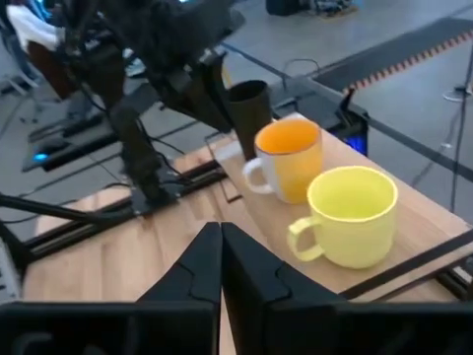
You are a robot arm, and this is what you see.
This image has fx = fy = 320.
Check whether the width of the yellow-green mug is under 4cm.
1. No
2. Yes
1
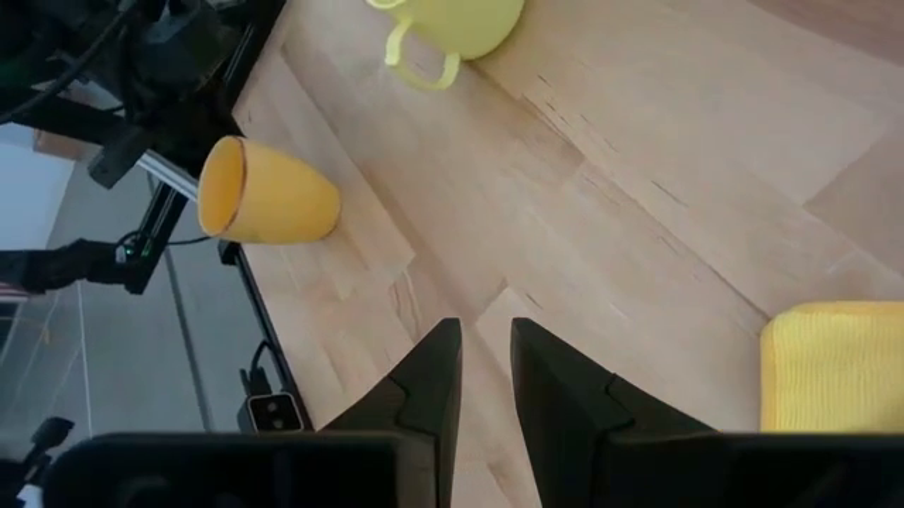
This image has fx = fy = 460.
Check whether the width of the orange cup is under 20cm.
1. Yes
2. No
1
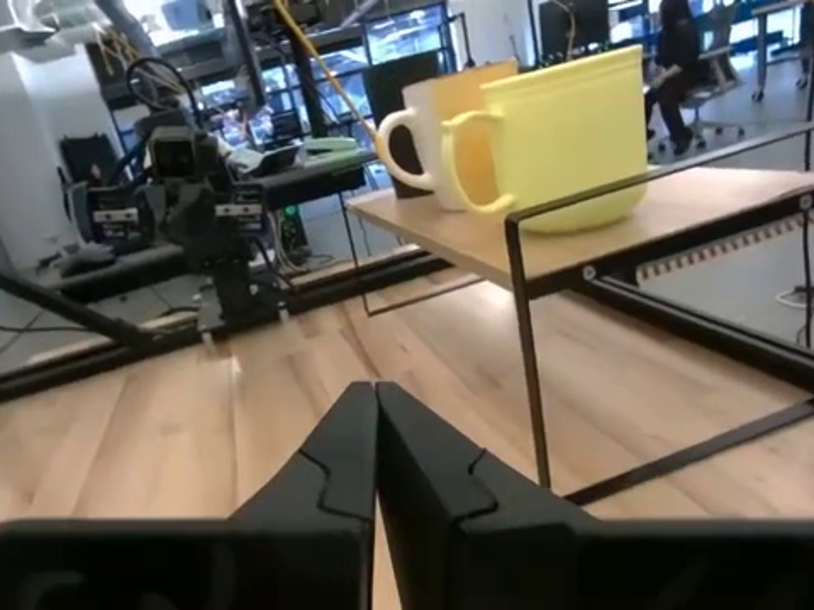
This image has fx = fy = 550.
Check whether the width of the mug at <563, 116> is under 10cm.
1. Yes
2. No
1
